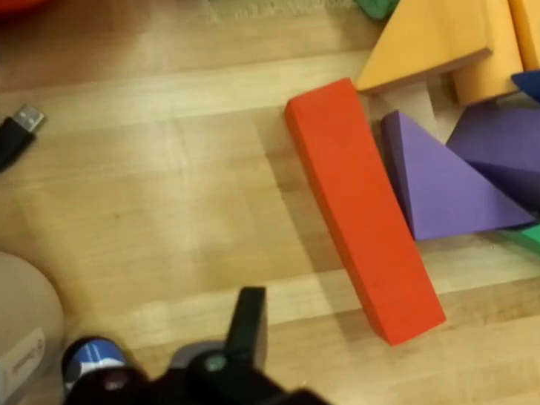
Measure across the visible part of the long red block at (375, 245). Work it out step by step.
Actual size ≈ 14.7 cm
Edges: (314, 90), (412, 337)
Apparent size = √((412 - 314)² + (337 - 90)²) = 266 px
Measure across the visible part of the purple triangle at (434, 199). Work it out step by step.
Actual size ≈ 4.9 cm
Edges: (410, 229), (465, 161)
Apparent size = √((465 - 410)² + (229 - 161)²) = 87 px
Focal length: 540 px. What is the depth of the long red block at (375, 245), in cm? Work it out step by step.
Depth = focal length × actual size / apparent size = 540 × 14.7 / 266 = 29.8 cm
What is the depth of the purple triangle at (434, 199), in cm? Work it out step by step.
Depth = focal length × actual size / apparent size = 540 × 4.9 / 87 = 30.4 cm
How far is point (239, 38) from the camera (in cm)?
32.2
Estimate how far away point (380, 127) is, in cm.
33.4
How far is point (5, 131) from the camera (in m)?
0.30
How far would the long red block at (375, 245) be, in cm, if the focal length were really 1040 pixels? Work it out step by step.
Depth = focal length × actual size / apparent size = 1040 × 14.7 / 266 = 57.5 cm
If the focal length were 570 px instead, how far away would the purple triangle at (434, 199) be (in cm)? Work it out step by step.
Depth = focal length × actual size / apparent size = 570 × 4.9 / 87 = 32.1 cm
